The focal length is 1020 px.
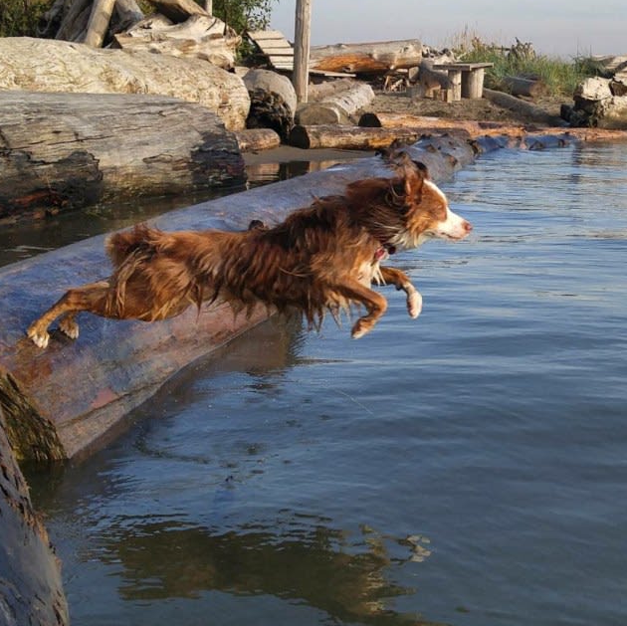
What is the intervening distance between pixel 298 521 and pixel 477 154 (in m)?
18.2

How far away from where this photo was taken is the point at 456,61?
36483 millimetres

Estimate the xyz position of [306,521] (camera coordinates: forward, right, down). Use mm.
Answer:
(4479, -33, 912)

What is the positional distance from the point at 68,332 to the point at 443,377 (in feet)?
7.62

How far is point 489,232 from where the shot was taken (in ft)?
40.3

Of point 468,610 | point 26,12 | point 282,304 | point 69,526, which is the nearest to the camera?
point 468,610

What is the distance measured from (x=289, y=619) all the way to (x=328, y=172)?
28.5 ft

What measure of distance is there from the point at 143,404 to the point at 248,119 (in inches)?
650

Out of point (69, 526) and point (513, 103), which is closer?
point (69, 526)

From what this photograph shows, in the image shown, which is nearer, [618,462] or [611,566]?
[611,566]

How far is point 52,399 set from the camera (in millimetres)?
5286

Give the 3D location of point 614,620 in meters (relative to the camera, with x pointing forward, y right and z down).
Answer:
(3.65, 1.07, 1.09)

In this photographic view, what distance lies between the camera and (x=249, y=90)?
22.1 m

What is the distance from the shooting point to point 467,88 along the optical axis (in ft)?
108

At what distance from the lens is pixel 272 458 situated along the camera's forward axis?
520 cm

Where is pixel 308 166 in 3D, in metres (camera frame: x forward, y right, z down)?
(19.37, -0.10, -2.78)

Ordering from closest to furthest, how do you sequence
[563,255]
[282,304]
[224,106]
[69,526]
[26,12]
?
1. [69,526]
2. [282,304]
3. [563,255]
4. [224,106]
5. [26,12]

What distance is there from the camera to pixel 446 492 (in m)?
4.74

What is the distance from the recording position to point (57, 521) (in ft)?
14.9

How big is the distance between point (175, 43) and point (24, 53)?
21.3ft

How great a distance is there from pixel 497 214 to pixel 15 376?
31.6ft

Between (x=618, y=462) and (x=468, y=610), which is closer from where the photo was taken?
(x=468, y=610)

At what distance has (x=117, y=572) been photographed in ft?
13.3
